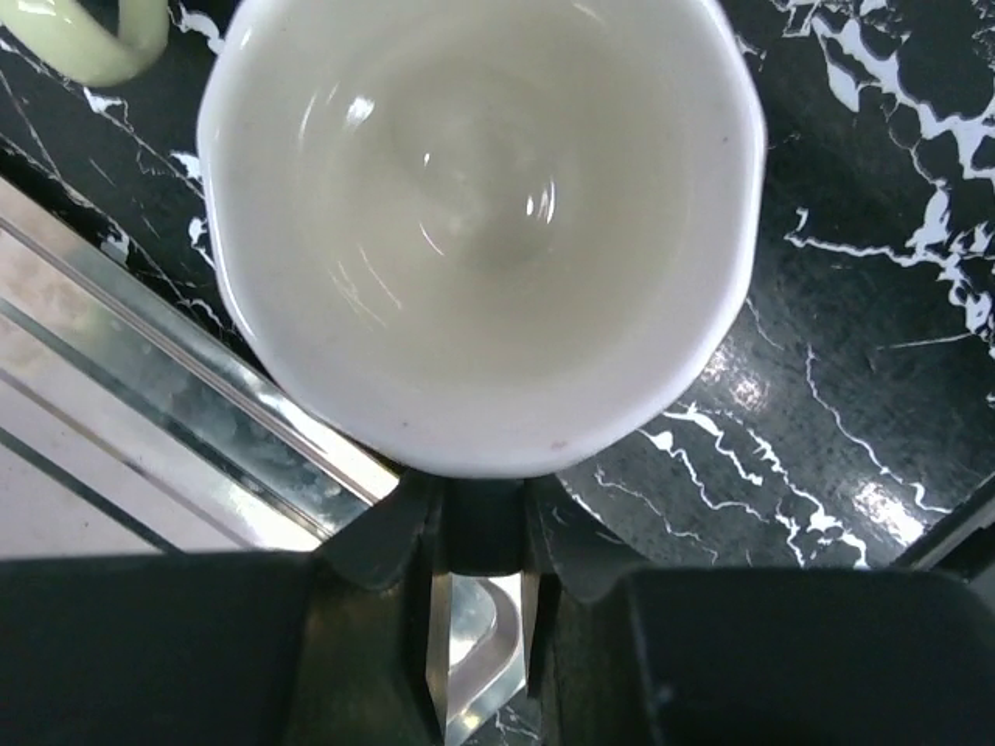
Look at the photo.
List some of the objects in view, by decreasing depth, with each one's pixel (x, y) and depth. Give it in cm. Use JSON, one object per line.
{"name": "silver metal tray", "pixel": [114, 401], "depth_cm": 21.5}
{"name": "light green mug", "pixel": [61, 33], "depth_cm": 11.8}

